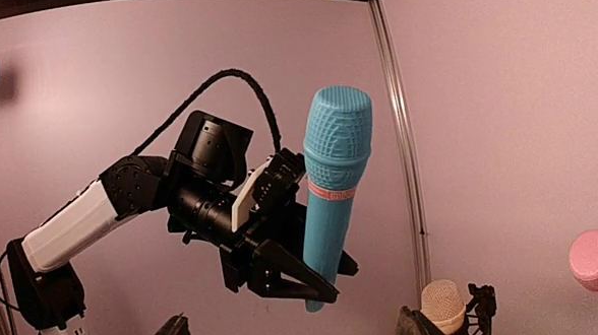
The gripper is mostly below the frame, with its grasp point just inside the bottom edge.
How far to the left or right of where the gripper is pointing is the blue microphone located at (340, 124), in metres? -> Right: 0.030 metres.
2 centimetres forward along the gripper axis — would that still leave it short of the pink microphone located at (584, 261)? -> Yes.
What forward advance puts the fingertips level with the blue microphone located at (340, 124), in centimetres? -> ~13.4 centimetres.
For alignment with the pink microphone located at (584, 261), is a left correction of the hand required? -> No.
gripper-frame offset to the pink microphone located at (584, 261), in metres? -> Right: 0.194 metres, then down: 0.047 metres, then forward: 0.056 metres.
